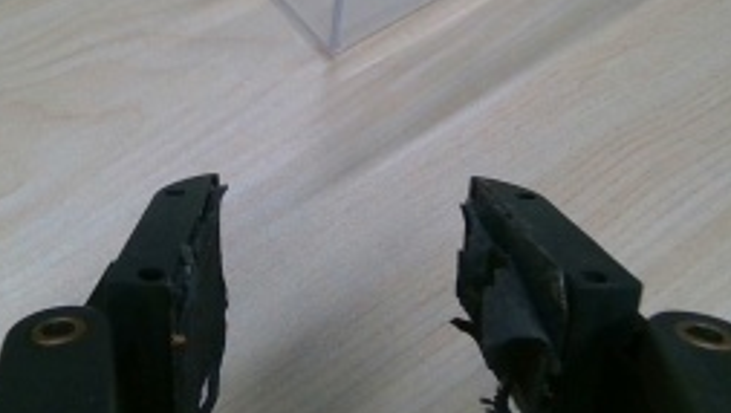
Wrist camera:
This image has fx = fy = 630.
Q1. Of the spot at x=602, y=88 and the spot at x=342, y=241, is the latter farther from the camera? Format: JSON
A1. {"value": false}

Q2. please estimate depth for the spot at x=403, y=102
Answer in cm. Format: JSON
A2. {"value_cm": 16.4}

Q3. Checking: how far is the spot at x=657, y=238 from my camera right now in cm? Format: JSON
A3. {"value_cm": 15.4}

Q4. Measure the straight-line distance from the spot at x=388, y=64 to the spot at x=434, y=342. Answer in cm. Format: JSON
A4. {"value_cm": 7.5}

Q5. What's the distance to the spot at x=478, y=166 from the camera position in cm? Format: JSON
A5. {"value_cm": 15.8}

